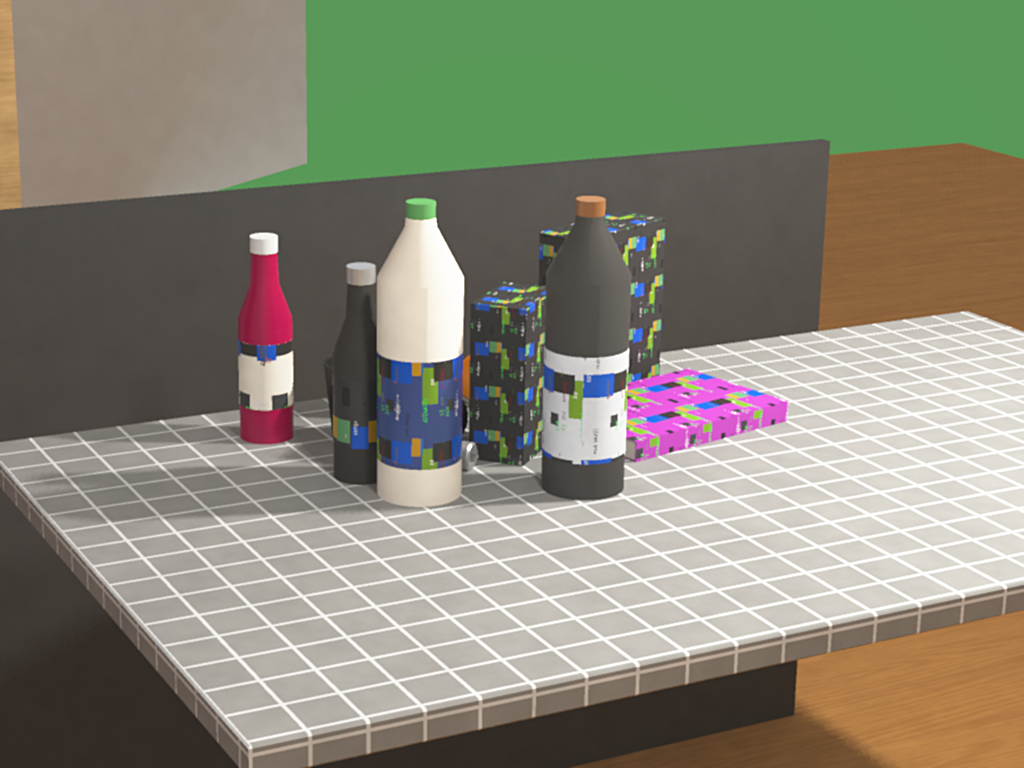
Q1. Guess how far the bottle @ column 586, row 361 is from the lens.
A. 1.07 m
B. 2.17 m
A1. B

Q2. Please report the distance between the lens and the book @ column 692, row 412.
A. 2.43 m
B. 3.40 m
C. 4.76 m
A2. A

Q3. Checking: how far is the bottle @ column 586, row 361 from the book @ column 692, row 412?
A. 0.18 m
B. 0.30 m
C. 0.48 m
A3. B

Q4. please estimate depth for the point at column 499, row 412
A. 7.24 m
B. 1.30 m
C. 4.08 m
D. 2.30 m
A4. D

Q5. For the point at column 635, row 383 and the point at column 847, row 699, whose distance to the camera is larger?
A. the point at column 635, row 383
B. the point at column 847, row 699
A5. B

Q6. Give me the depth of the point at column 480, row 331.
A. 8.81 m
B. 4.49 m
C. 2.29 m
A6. C

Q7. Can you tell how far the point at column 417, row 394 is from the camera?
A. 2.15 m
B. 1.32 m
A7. A

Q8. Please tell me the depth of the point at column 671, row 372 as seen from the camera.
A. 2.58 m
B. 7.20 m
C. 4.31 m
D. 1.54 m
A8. A

